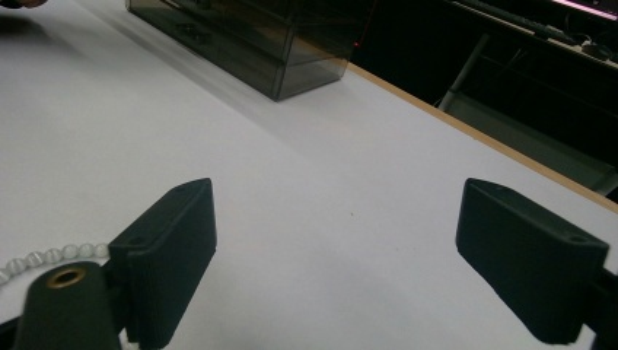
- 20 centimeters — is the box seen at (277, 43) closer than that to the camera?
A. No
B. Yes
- A. No
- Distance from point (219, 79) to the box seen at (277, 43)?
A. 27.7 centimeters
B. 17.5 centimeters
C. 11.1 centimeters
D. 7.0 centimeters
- D. 7.0 centimeters
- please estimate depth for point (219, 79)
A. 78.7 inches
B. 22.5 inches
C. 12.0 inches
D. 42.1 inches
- C. 12.0 inches
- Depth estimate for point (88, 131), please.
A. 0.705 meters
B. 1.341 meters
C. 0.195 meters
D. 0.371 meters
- C. 0.195 meters
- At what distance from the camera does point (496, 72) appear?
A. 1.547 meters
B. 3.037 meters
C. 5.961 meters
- A. 1.547 meters
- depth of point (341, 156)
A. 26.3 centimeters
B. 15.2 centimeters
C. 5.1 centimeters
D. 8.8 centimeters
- A. 26.3 centimeters
